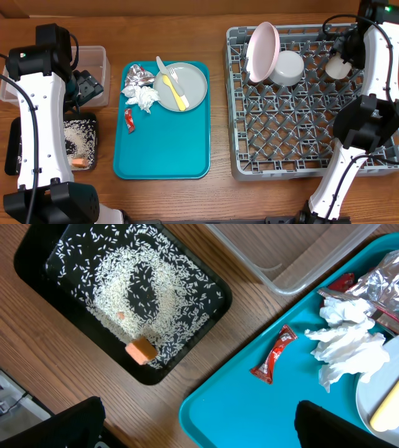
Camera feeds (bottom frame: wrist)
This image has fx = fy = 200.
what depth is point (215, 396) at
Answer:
32.9 cm
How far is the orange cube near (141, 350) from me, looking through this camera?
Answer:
29.0 cm
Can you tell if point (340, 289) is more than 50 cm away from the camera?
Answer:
Nope
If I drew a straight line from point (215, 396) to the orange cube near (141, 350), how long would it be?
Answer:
13.9 cm
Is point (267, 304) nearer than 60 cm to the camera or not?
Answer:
Yep
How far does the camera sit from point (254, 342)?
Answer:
28.9 cm
